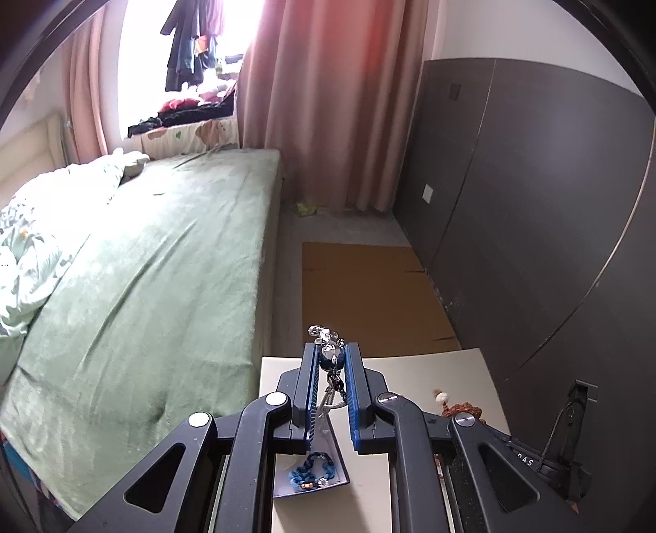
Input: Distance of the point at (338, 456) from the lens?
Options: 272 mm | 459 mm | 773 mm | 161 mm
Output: 272 mm
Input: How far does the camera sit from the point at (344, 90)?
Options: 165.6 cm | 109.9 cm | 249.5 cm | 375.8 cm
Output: 109.9 cm
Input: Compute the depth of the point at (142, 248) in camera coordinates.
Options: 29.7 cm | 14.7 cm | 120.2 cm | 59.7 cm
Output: 59.7 cm
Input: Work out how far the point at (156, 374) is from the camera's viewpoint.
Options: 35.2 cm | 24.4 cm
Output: 35.2 cm
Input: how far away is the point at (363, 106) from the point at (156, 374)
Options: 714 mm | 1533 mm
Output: 1533 mm
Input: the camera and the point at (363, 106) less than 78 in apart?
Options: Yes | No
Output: Yes
